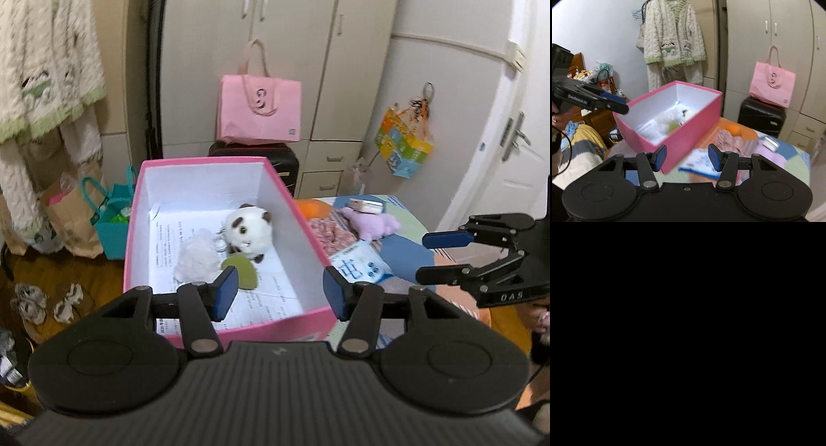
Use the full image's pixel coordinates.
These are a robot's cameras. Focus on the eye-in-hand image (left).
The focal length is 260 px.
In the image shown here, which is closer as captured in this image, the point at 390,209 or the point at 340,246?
the point at 340,246

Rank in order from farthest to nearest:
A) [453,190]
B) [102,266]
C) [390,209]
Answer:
[102,266], [453,190], [390,209]

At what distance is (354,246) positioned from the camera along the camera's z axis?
37.8cm

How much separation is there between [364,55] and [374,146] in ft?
1.650

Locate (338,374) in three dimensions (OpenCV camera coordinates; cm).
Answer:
(1.3, 3.6, 4.8)

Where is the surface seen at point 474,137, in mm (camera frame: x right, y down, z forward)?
(713, -271, 701)

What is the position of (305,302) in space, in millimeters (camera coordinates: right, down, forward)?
(35, 117, 317)

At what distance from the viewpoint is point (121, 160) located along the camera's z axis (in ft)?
3.475

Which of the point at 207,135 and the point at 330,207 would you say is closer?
the point at 330,207

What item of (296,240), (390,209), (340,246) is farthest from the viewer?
(390,209)

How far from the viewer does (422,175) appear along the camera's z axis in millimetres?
982

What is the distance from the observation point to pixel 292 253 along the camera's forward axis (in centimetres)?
34.8

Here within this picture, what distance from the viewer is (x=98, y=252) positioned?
2.891 feet

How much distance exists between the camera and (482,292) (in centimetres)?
14.4

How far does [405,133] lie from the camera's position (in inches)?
36.42

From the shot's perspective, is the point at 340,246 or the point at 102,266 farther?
the point at 102,266

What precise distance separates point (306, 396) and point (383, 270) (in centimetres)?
33.2

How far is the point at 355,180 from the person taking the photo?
4.482 ft

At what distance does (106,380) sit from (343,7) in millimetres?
1274

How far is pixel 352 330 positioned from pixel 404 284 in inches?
15.35

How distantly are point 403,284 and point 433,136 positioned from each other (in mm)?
799

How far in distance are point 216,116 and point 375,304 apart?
105.2cm

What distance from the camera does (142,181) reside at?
340mm
